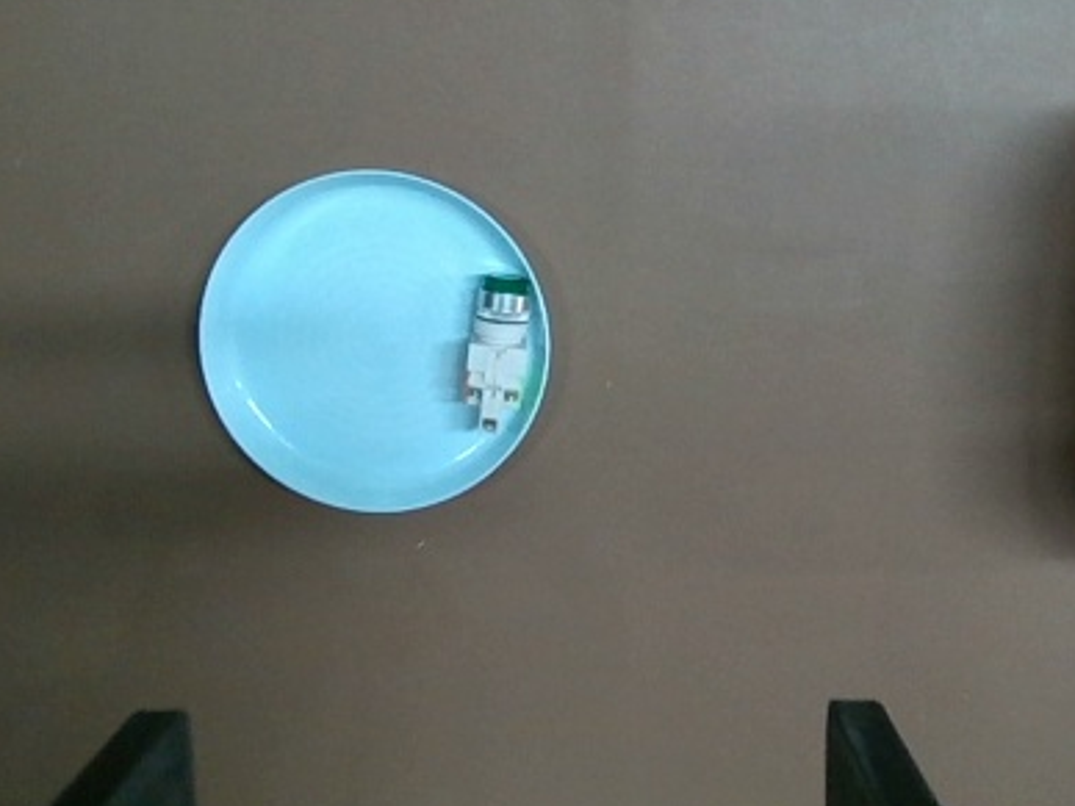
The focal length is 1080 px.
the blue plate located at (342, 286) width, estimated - 18.6 cm.
